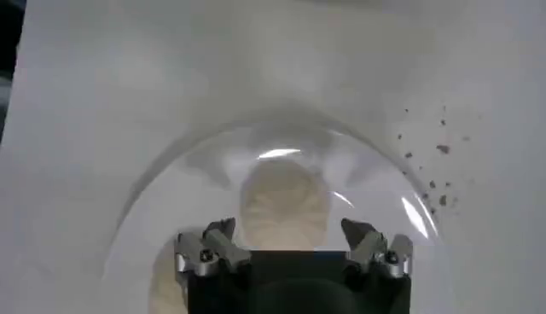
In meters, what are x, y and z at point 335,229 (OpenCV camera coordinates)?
(0.059, 0.066, 0.281)

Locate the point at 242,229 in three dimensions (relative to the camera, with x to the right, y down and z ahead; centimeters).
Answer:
(-3.2, 6.3, 27.0)

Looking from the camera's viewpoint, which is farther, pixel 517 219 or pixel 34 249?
pixel 517 219

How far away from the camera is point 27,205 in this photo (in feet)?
0.835

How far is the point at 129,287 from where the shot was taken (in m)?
0.242

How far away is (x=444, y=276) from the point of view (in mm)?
278

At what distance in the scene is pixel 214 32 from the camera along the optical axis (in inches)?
11.74

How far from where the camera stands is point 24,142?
26.0cm

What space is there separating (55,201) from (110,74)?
0.131m

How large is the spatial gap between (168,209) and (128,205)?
43 millimetres

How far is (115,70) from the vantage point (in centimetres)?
28.0

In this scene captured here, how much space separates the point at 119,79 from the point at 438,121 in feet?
1.116

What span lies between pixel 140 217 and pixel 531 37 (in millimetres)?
478

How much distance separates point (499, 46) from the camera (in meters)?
0.331

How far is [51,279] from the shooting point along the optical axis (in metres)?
0.250

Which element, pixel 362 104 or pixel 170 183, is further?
pixel 362 104

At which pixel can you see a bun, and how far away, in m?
(284, 205), 0.275 m

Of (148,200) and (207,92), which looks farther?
(207,92)
